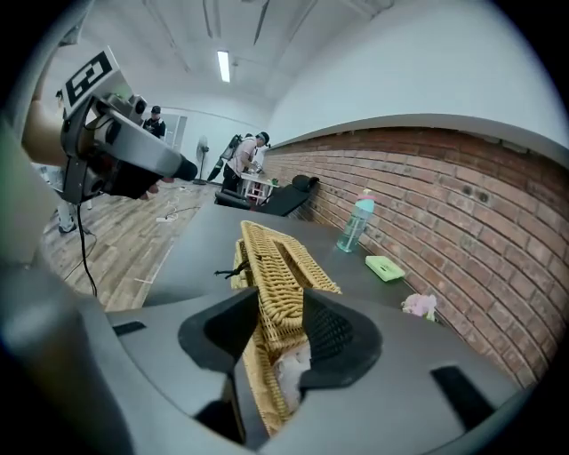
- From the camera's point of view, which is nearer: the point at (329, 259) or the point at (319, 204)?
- The point at (329, 259) is nearer the lens.
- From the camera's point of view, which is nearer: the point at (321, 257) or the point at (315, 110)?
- The point at (321, 257) is nearer the lens.
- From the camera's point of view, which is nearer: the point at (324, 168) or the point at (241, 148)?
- The point at (324, 168) is nearer the lens.
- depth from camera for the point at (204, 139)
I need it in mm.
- 3407 mm, roughly.
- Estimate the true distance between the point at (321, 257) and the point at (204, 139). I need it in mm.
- Just about 4746 mm.
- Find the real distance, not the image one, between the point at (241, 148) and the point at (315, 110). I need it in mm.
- Approximately 1252 mm.
